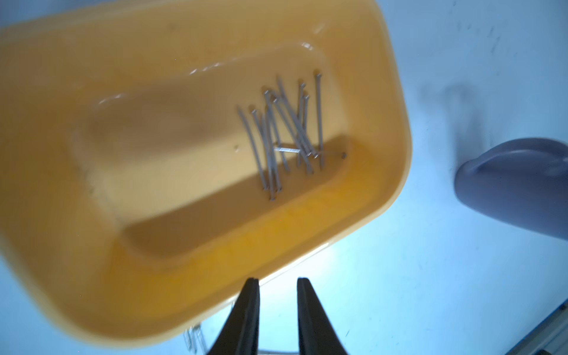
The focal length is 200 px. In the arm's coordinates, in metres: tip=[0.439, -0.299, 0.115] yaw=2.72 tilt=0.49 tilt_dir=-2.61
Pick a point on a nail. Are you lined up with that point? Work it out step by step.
Nail: pixel (243, 119)
Spot straight below the gripper: (252, 225)
Offset right in the image ≈ -0.006 m
Offset up in the image ≈ 0.090 m
Image right, in the arm's axes = (cos(yaw), sin(yaw)) = (cos(2.72), sin(2.72)) = (-0.912, 0.409)
Image up, in the arm's axes = (-sin(yaw), cos(yaw)) = (-0.409, -0.912)
Move = offset right · image right + offset up · image up = -0.006 · (-0.912, 0.409) + 0.090 · (-0.409, -0.912) = (-0.031, -0.085) m
Target = tip + move = (0.439, -0.299) + (-0.031, -0.085) = (0.408, -0.384) m
Length of the move = √((-0.031)² + (-0.085)²) = 0.090 m
Lined up (within 0.02 m)? 0.090 ≥ 0.02, so no
